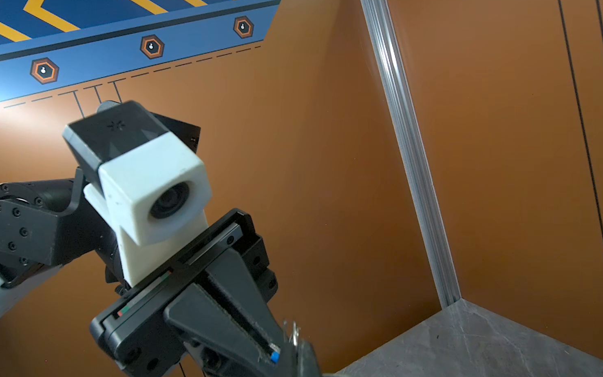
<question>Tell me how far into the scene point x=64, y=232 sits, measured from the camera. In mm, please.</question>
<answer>The camera is 192 millimeters from point x=64, y=232.</answer>
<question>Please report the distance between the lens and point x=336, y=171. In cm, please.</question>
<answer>The depth is 69.1 centimeters.</answer>
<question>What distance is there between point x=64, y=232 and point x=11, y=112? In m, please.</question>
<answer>They're about 0.504 meters apart.</answer>
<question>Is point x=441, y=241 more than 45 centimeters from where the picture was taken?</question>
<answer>Yes.</answer>
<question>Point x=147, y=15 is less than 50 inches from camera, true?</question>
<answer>Yes.</answer>
